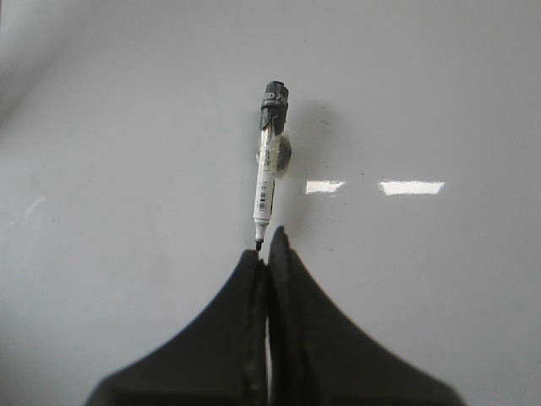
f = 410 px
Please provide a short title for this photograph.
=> Marker Above a Dark Gripper
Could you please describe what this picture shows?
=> A white marker with black ends is seen against a plain, pale grey surface with two bright reflections, while a dark, blurred gripper extends up from the bottom edge.
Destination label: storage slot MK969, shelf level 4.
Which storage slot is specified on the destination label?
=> The specified storage slot is MK969.
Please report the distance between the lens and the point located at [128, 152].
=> ~14.1 inches
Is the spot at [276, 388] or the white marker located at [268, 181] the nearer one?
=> The spot at [276, 388]
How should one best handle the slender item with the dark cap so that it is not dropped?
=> It should be grasped gently but firmly around the middle of its barrel.
